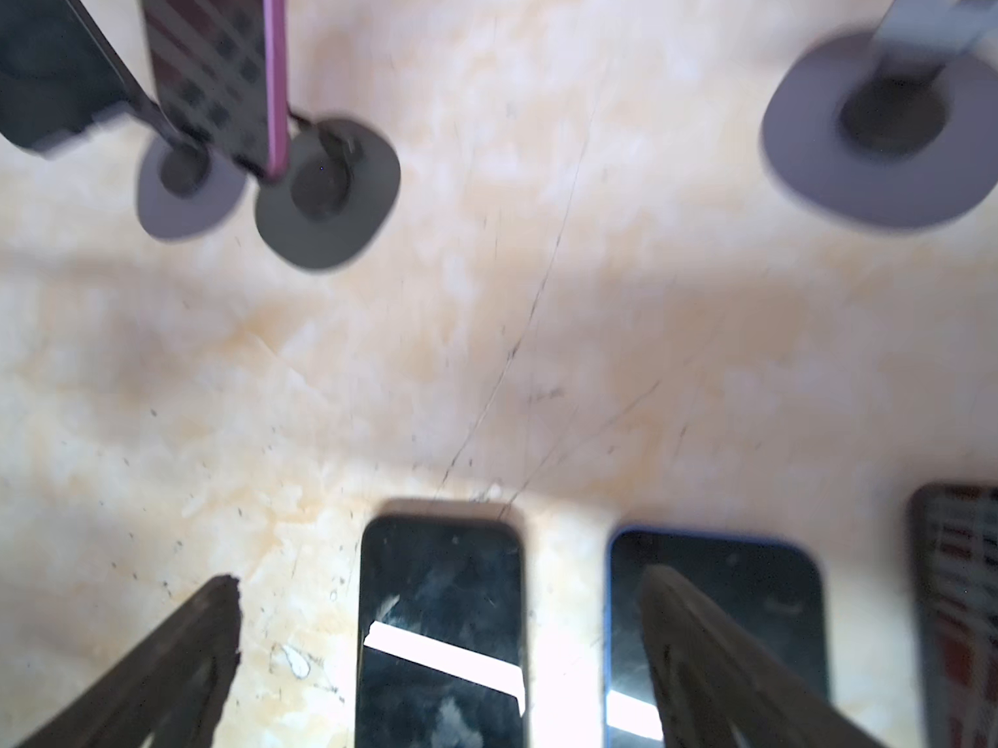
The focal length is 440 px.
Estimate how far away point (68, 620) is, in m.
0.239
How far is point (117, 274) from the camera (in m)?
0.272
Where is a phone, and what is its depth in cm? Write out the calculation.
Location: (439, 703)
Opposite edges: (358, 636), (523, 639)
Size in the image = sqrt((523 - 358)**2 + (639 - 636)**2) = 165 px
Physical size ~ 7.0 cm
Distance from the camera = focal length * physical size / size in the image = 440 * 7.0 / 165 = 18.7 cm
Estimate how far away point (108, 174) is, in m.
0.289
